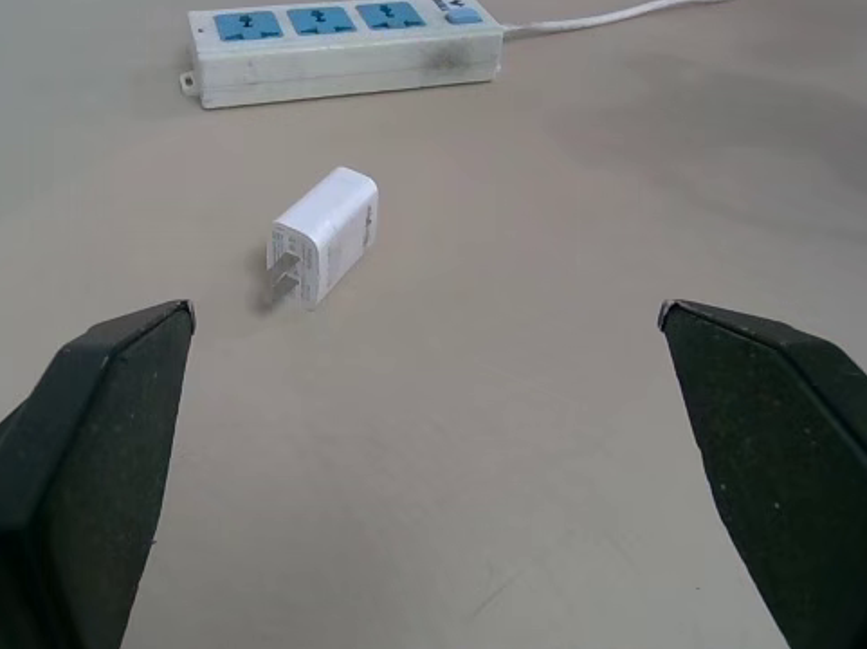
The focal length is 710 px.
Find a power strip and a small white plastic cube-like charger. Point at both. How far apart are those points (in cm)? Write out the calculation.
Power strip: pixel (397, 44), depth ≈ 37.6 cm
Small white plastic cube-like charger: pixel (328, 226), depth ≈ 25.7 cm
Difference in the image plane ≈ 10.9 cm
Depth difference = 37.6 − 25.7 = 11.9 cm
Straight-line distance = √(difference in the image plane² + depth difference²) = √(10.9² + 11.9²) = 16.1 cm
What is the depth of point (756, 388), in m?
0.079
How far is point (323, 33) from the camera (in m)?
0.373
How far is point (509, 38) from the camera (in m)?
0.446
